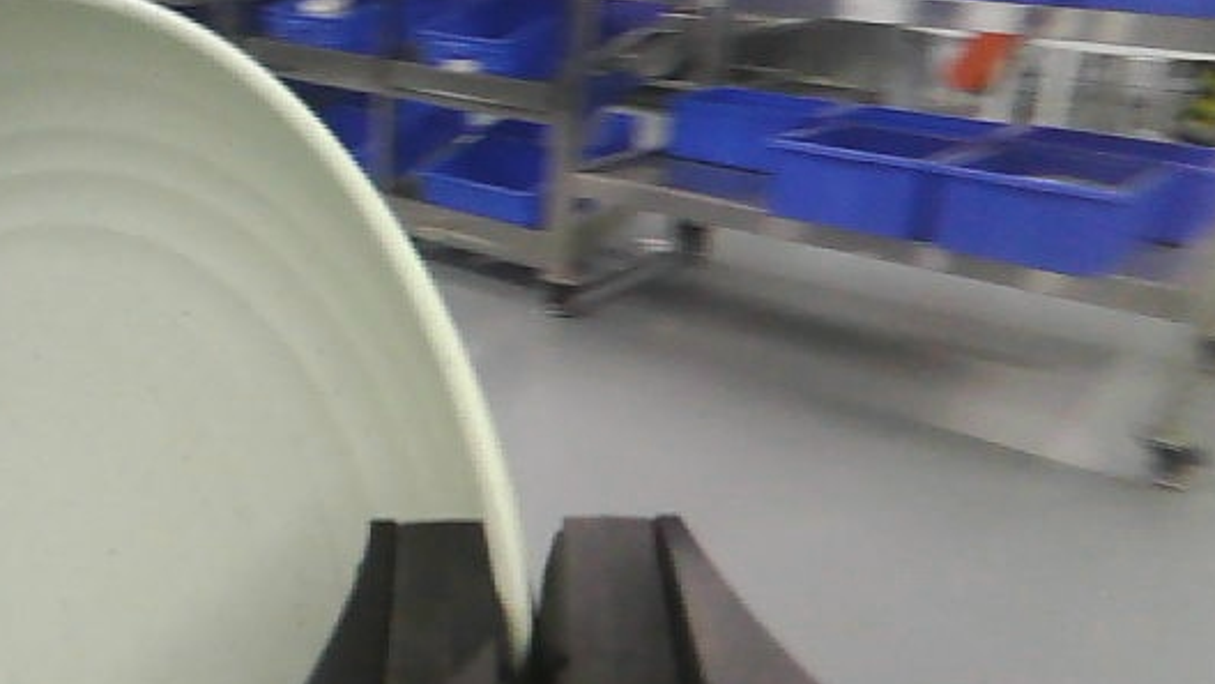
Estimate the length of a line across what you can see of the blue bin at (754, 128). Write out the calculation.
Actual size ≈ 18.3 cm
Endpoints: (749, 169), (759, 92)
Apparent size = √((759 - 749)² + (169 - 92)²) = 78 px
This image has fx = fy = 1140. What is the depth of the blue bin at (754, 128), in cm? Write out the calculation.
Distance from the camera = focal length × actual size / apparent size = 1140 × 18.3 / 78 = 267.5 cm
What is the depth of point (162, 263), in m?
0.17
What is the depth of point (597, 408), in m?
2.39
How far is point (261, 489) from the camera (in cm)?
16.3
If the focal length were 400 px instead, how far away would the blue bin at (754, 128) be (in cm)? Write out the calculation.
Distance from the camera = focal length × actual size / apparent size = 400 × 18.3 / 78 = 93.8 cm
